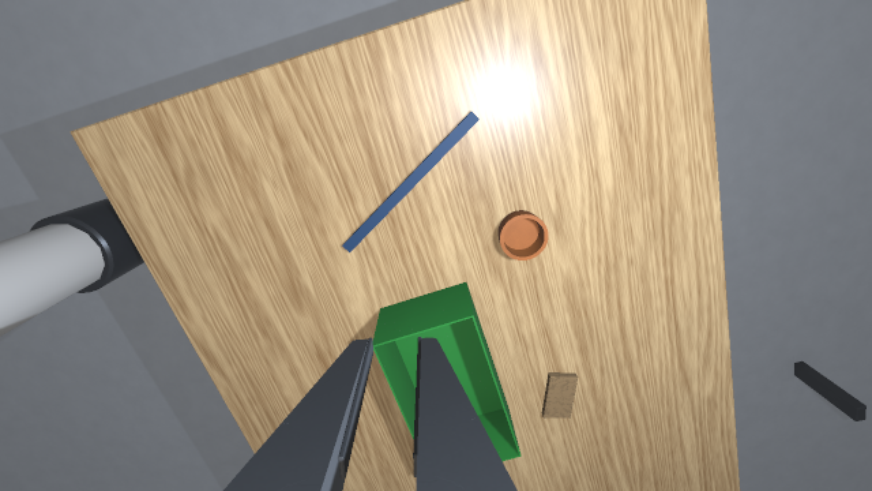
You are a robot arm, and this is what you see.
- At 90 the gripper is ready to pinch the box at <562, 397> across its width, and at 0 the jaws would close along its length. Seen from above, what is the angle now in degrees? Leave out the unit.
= 86
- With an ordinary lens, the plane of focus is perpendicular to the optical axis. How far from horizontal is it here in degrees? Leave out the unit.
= 20
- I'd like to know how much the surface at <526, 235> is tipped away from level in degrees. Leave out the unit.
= 0
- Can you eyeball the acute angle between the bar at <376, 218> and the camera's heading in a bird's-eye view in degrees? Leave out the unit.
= 48
